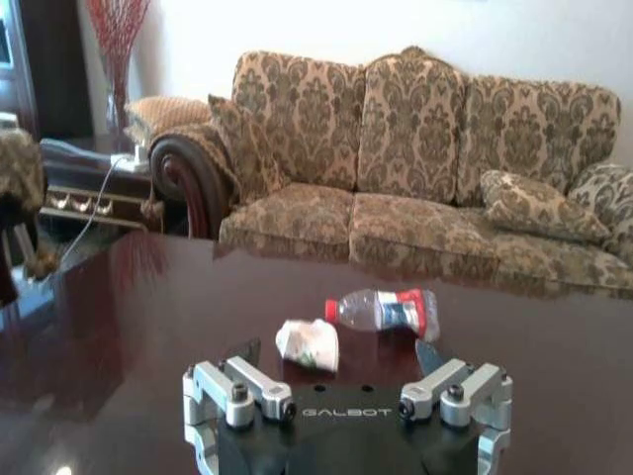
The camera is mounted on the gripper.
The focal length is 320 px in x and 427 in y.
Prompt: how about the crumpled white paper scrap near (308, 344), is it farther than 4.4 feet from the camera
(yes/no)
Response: no

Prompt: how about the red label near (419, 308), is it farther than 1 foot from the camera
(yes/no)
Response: yes

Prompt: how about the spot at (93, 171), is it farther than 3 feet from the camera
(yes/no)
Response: yes

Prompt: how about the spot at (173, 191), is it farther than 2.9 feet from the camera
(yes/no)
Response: yes

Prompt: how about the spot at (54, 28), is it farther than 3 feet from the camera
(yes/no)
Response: yes

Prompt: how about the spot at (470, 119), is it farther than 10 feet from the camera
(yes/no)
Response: no

